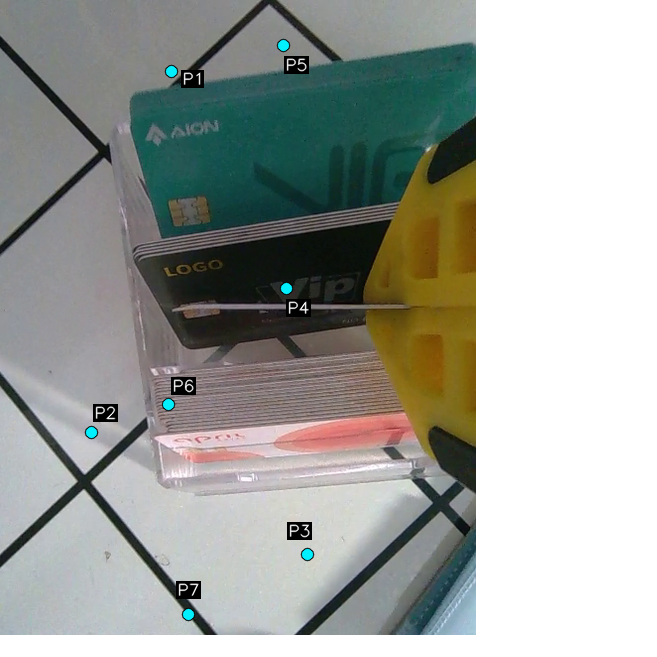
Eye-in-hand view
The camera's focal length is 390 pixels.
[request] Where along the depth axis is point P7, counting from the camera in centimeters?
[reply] 15.2 centimeters
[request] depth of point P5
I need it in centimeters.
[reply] 17.0 centimeters
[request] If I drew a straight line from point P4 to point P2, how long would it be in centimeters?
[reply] 10.6 centimeters
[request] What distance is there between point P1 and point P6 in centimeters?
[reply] 15.1 centimeters
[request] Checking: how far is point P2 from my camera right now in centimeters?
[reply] 16.1 centimeters
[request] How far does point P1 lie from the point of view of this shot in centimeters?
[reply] 17.3 centimeters
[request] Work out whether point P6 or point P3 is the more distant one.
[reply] Point P3
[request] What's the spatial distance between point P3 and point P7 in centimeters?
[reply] 5.3 centimeters
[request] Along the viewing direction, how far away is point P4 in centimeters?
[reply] 11.0 centimeters
